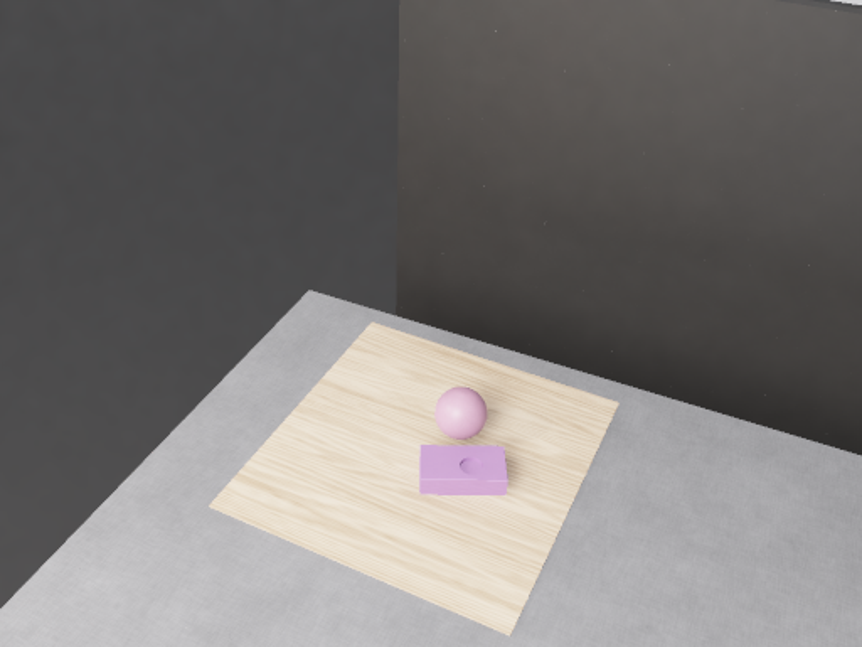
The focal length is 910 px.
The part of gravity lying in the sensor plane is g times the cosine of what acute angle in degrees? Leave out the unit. 38
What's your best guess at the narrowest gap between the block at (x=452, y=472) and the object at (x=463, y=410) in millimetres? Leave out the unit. 14
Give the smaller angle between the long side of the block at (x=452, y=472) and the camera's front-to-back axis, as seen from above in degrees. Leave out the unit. 88
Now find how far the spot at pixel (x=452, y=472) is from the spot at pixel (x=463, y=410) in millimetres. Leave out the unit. 69
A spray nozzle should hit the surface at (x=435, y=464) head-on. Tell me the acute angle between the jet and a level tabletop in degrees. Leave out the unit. 90
